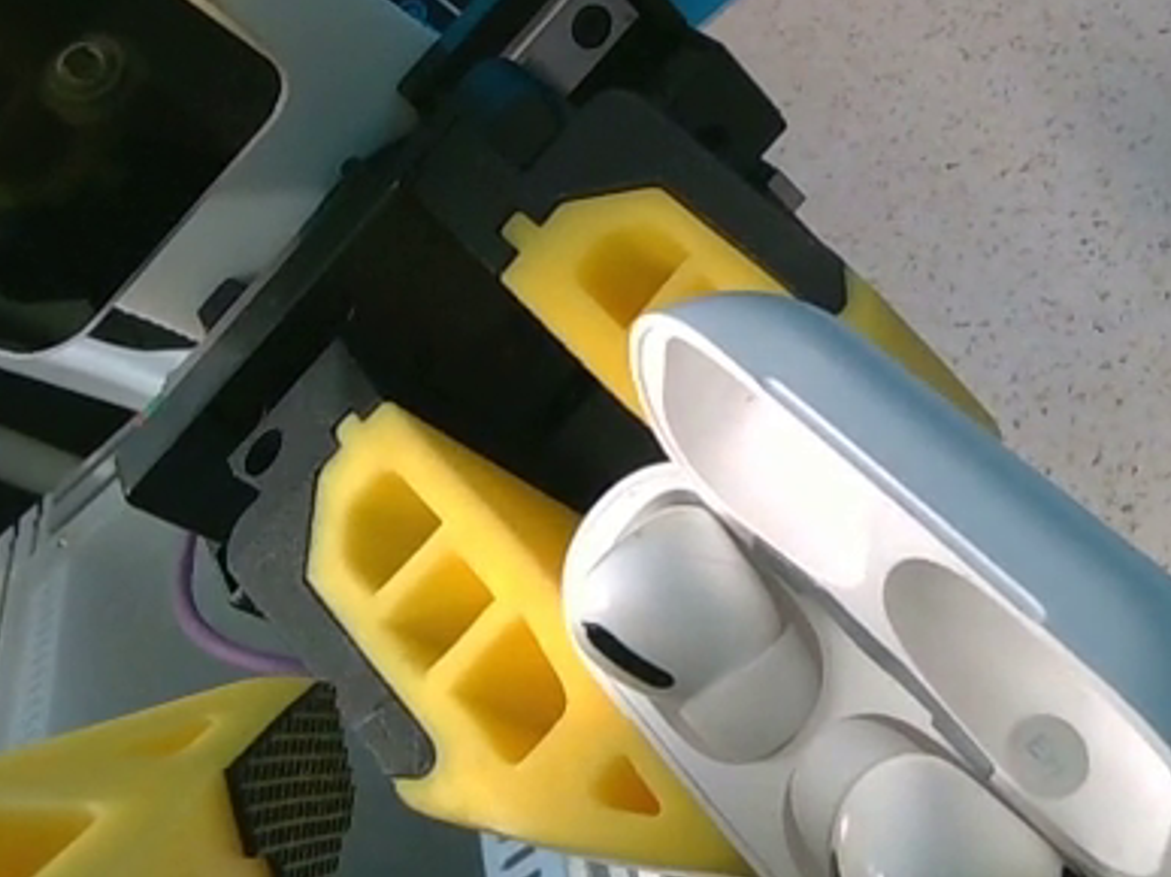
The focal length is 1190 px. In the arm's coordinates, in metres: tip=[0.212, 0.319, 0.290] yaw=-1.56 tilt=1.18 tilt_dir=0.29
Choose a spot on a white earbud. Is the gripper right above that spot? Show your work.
White earbud: pixel (679, 615)
Where the gripper would land: (757, 736)
Error right in the image ≈ 0.000 m
Error up in the image ≈ 0.007 m
Image right, in the arm's axes = (cos(yaw), sin(yaw)) = (cos(-1.56), sin(-1.56)) = (0.011, -1.000)
Image up, in the arm's axes = (-sin(yaw), cos(yaw)) = (1.000, 0.011)
Move = error right * image right + error up * image up = 0.000 * (0.011, -1.000) + 0.007 * (1.000, 0.011) = (0.007, 0.000) m
Goal = tip + move = (0.212, 0.319) + (0.007, 0.000) = (0.219, 0.319) m
Distance to move = sqrt(0.007^2 + 0.000^2) = 0.007 m
Lined up (within 0.02 m)? 0.007 < 0.02, so yes
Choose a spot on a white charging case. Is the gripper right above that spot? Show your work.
White charging case: pixel (981, 615)
Where the gripper would land: (757, 736)
Error right in the image ≈ 0.024 m
Error up in the image ≈ 0.002 m
Image right, in the arm's axes = (cos(yaw), sin(yaw)) = (cos(-1.56), sin(-1.56)) = (0.011, -1.000)
Image up, in the arm's axes = (-sin(yaw), cos(yaw)) = (1.000, 0.011)
Move = error right * image right + error up * image up = 0.024 * (0.011, -1.000) + 0.002 * (1.000, 0.011) = (0.002, -0.024) m
Goal = tip + move = (0.212, 0.319) + (0.002, -0.024) = (0.214, 0.295) m
Distance to move = sqrt(0.002^2 + (-0.024)^2) = 0.024 m
Lined up (within 0.02 m)? 0.024 >= 0.02, so no
